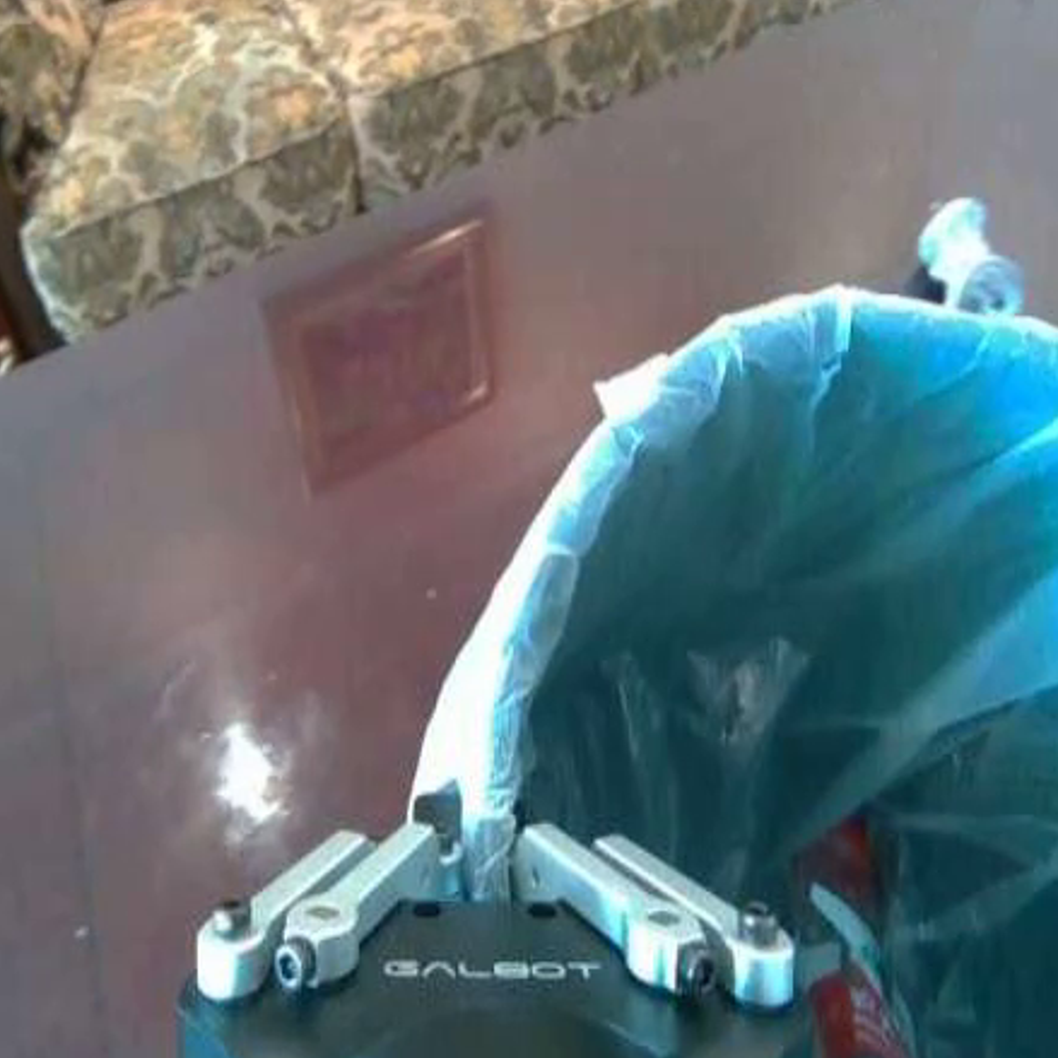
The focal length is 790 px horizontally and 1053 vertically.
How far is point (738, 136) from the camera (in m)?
0.961
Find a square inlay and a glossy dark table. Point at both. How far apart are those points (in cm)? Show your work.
Square inlay: at (381, 350), depth ≈ 81.1 cm
Glossy dark table: at (126, 620), depth ≈ 64.7 cm
Gap across the image ≈ 28.3 cm
Depth gap = 81.1 - 64.7 = 16.4 cm
Straight-line distance = √(gap across the image² + depth gap²) = √(28.3² + 16.4²) = 32.7 cm
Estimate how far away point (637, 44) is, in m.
1.356
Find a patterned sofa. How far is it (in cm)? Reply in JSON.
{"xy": [273, 114], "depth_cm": 121.9}
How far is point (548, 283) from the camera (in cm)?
84.0
